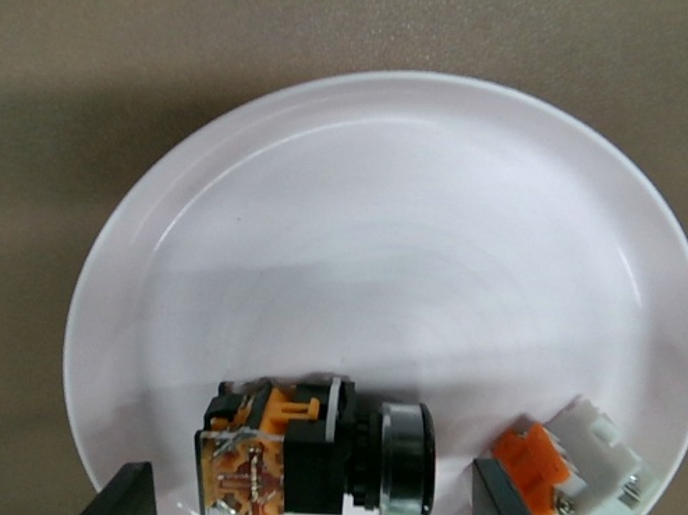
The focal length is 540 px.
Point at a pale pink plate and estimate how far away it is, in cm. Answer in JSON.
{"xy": [387, 216], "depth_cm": 15.4}
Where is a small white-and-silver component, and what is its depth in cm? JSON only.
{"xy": [568, 487], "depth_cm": 15.2}
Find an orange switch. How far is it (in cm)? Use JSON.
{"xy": [304, 460], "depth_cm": 14.6}
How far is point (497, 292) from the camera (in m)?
0.163
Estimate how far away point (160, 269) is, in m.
0.156
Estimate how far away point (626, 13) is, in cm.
14.1
